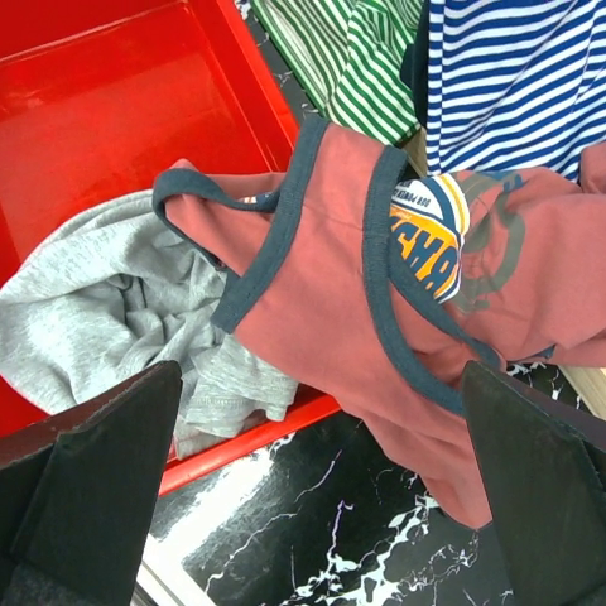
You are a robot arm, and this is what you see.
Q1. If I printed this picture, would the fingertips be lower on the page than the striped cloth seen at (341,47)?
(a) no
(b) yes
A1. (b) yes

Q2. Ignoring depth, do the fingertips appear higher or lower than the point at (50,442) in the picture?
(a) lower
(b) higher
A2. (b) higher

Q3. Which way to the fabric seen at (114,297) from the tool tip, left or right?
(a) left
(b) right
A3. (a) left

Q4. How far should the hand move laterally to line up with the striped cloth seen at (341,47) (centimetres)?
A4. 1.8 centimetres to the right.

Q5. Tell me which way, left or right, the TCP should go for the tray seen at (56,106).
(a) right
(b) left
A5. (b) left

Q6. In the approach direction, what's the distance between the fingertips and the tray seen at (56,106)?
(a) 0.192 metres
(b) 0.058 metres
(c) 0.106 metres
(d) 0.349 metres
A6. (d) 0.349 metres

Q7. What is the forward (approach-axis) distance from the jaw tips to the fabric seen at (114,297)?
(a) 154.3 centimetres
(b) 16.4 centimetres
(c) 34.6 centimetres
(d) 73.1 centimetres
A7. (b) 16.4 centimetres

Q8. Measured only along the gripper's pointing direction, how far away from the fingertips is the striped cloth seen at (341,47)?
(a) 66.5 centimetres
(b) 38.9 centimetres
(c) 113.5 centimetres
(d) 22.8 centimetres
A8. (b) 38.9 centimetres

